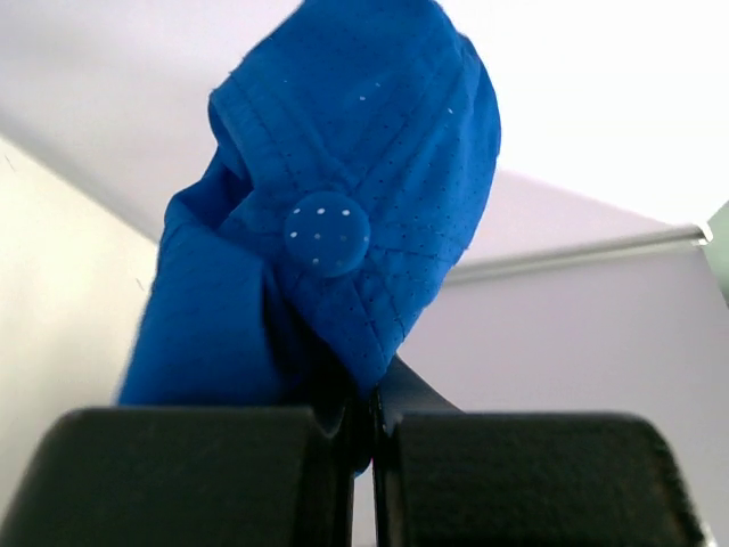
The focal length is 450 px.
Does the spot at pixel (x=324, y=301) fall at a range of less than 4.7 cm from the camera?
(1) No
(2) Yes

1

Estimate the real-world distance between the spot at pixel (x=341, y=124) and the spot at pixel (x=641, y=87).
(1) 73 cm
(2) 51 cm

2

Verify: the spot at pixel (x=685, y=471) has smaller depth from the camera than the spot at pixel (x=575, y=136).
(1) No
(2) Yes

1

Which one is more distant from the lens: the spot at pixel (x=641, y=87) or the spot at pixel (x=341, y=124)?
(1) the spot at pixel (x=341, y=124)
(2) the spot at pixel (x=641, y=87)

2

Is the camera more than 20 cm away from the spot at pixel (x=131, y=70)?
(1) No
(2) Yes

2

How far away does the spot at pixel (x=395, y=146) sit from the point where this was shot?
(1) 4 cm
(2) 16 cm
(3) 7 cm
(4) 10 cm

4

